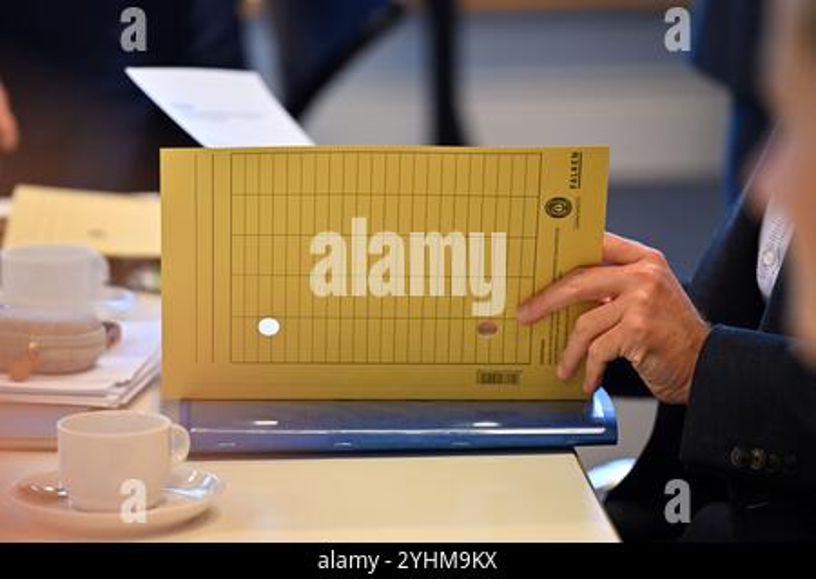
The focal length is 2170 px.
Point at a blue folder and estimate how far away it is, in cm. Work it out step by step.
Location: (394, 423)
Endpoints: (184, 423), (615, 423)
Apparent span = 615 - 184 = 431 px
Physical span ≈ 32.6 cm
Depth = focal length × physical span / apparent span = 2170 × 32.6 / 431 = 164.1 cm
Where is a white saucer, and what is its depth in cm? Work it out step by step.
Location: (109, 523)
Endpoints: (22, 509), (222, 490)
Apparent span = √((222 - 22)² + (509 - 490)²) = 201 px
Physical span ≈ 13.7 cm
Depth = focal length × physical span / apparent span = 2170 × 13.7 / 201 = 147.9 cm
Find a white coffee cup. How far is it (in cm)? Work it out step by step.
Location: (116, 458)
Endpoints: (58, 467), (189, 445)
Apparent span = √((189 - 58)² + (467 - 445)²) = 133 px
Physical span ≈ 9.0 cm
Depth = focal length × physical span / apparent span = 2170 × 9.0 / 133 = 146.8 cm
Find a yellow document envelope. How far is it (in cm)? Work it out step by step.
Location: (372, 271)
Endpoints: (165, 285), (601, 253)
Apparent span = √((601 - 165)² + (285 - 253)²) = 437 px
Physical span ≈ 32.8 cm
Depth = focal length × physical span / apparent span = 2170 × 32.8 / 437 = 162.9 cm
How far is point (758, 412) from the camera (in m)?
1.638
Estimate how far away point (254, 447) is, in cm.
162.3
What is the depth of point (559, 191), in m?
1.613
